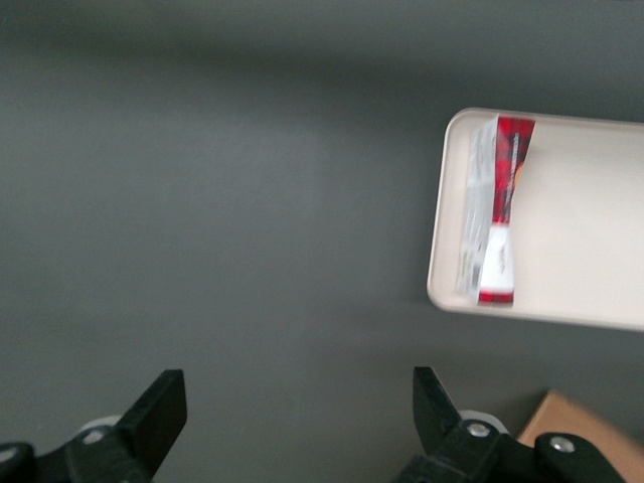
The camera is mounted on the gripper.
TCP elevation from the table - 379 millimetres.
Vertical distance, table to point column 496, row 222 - 40 millimetres.
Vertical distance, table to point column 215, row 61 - 0 millimetres.
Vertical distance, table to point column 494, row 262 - 31 millimetres.
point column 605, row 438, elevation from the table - 39 millimetres.
